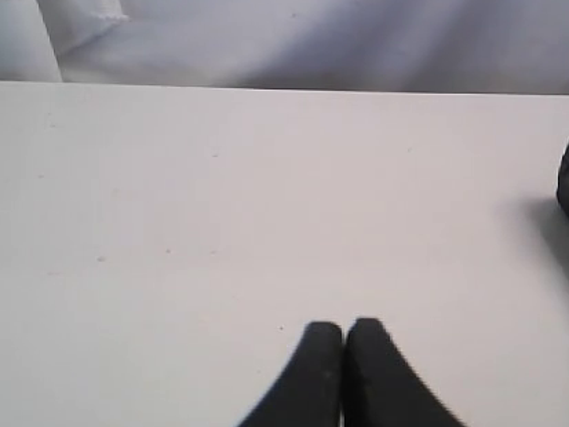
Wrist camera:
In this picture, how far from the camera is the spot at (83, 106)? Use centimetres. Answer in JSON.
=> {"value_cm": 67.1}
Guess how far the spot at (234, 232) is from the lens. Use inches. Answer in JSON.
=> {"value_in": 19.0}
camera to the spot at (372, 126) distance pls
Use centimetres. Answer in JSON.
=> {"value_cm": 62.5}
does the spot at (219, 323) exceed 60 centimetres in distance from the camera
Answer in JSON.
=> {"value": false}
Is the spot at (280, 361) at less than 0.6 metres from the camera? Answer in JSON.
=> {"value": true}
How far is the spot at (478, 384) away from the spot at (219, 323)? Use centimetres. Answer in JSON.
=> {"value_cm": 15.1}
